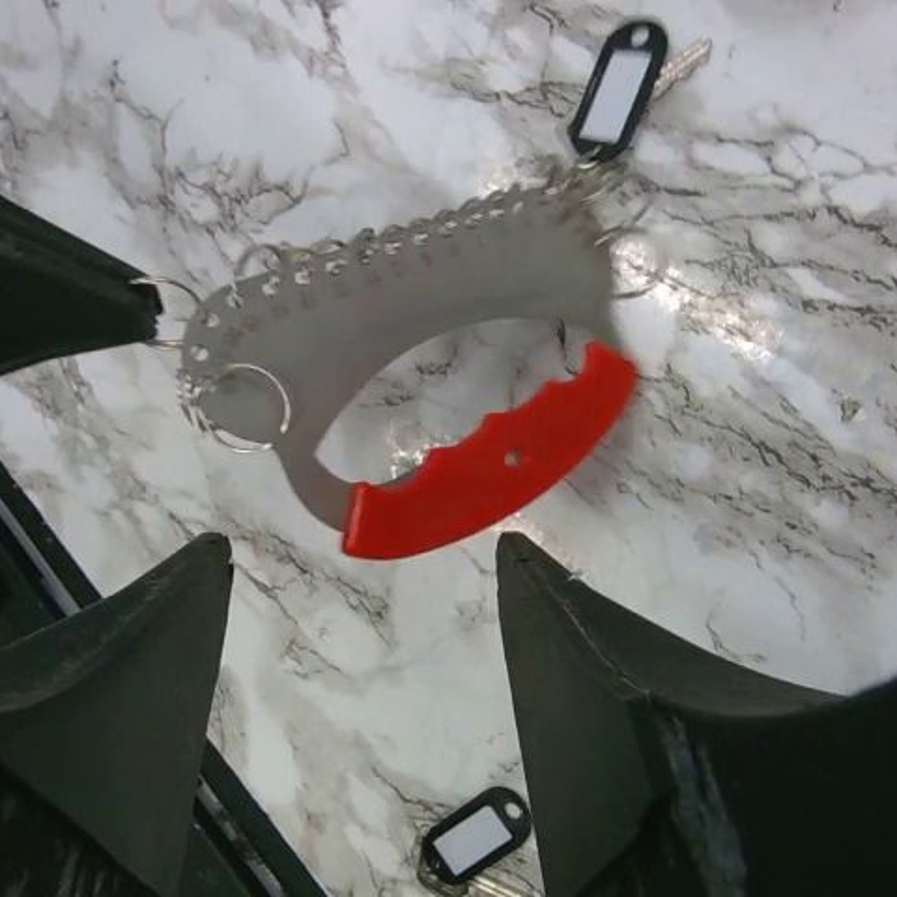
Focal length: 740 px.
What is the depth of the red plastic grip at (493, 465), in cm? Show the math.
Physical size ~ 2.6 cm
Edges: (473, 432), (520, 509)
Apparent size = sqrt((520 - 473)**2 + (509 - 432)**2) = 90 px
Depth = focal length * physical size / apparent size = 740 * 2.6 / 90 = 21.4 cm
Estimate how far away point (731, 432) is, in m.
0.231
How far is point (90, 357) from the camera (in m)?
0.381
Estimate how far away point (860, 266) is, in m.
0.213
